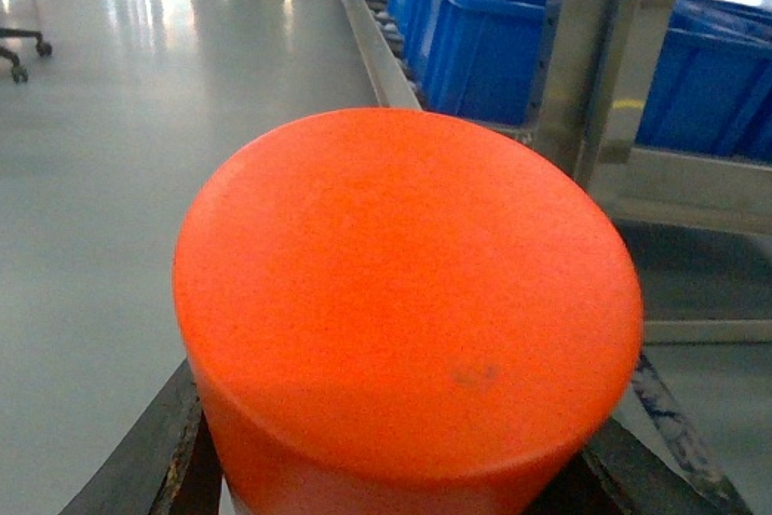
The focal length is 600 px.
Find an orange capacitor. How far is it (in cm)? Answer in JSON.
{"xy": [407, 351], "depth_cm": 5.9}
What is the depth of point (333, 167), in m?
0.07
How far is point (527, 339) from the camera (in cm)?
6.1
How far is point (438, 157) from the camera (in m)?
0.07
